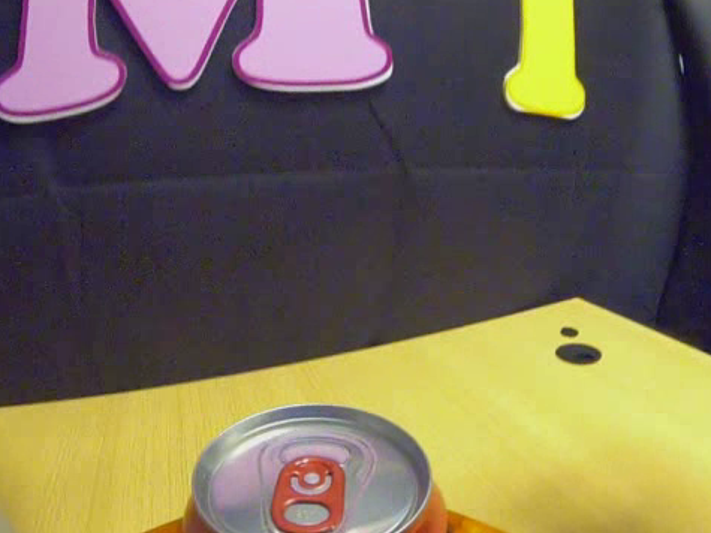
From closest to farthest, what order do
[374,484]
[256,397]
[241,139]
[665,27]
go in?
[374,484] < [241,139] < [256,397] < [665,27]

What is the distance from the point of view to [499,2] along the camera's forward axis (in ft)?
1.437

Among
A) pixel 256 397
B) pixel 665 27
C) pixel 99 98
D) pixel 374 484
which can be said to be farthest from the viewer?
pixel 665 27

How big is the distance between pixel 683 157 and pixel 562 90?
1.102 feet

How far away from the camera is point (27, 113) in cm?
31.5

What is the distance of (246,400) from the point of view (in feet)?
1.521

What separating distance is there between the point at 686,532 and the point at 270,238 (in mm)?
473

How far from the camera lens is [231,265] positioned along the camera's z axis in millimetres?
453

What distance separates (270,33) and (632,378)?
21.62 inches

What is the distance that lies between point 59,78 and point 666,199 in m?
0.846

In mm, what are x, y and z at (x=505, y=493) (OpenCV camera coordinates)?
(119, 195, 319)

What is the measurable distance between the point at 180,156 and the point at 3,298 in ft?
0.767

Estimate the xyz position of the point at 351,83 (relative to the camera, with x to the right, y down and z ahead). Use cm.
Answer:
(-0.2, -19.3, 41.5)

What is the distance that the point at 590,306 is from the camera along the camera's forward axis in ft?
2.240

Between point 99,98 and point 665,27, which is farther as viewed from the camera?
point 665,27

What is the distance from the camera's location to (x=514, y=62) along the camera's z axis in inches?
18.75

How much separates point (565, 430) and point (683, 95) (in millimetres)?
647

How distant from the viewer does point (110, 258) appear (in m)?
0.400

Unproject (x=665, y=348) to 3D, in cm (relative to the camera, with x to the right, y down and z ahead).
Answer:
(41.6, 11.4, 53.6)

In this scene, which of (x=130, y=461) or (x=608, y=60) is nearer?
(x=130, y=461)

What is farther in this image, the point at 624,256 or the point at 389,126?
the point at 624,256

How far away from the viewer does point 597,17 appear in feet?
1.639

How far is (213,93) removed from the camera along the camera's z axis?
377mm
